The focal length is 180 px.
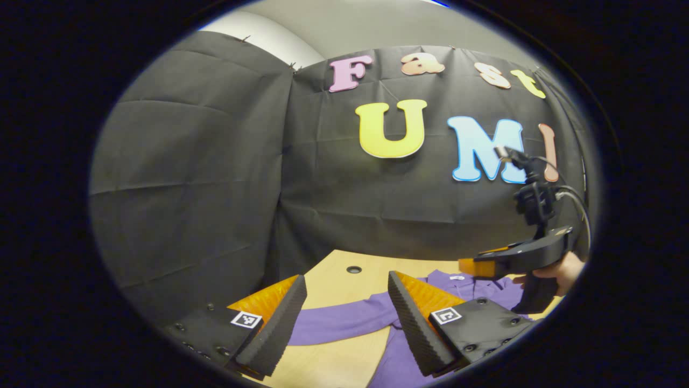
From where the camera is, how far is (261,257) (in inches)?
34.16

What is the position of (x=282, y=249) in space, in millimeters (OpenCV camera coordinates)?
(-399, 382, 1002)

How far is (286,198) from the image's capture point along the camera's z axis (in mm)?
959

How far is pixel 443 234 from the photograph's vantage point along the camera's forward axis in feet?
1.99

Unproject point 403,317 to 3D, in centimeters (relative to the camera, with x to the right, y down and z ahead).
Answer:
(3.8, 8.9, 8.1)

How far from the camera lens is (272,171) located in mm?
945

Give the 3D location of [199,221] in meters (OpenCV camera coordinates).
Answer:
(-0.634, 0.120, 0.545)

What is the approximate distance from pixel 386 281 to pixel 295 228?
632mm

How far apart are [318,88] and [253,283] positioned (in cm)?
141.4

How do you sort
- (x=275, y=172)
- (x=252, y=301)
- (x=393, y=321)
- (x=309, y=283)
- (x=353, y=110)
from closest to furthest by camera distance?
(x=252, y=301), (x=393, y=321), (x=309, y=283), (x=353, y=110), (x=275, y=172)

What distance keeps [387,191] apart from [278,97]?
99.9cm

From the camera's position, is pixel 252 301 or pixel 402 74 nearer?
pixel 252 301

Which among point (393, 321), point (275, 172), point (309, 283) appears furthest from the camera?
point (275, 172)

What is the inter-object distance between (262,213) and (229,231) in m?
0.24

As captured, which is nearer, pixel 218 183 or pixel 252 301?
pixel 252 301

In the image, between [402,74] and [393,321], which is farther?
[402,74]

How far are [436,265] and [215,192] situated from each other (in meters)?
1.02

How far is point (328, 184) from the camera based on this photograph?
2.714ft

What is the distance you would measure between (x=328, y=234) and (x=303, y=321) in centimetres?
57.5

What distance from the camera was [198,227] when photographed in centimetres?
53.7

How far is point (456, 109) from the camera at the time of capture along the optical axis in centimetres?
57.5

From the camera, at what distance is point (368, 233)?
2.486 feet

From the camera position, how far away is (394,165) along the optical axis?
0.67 m
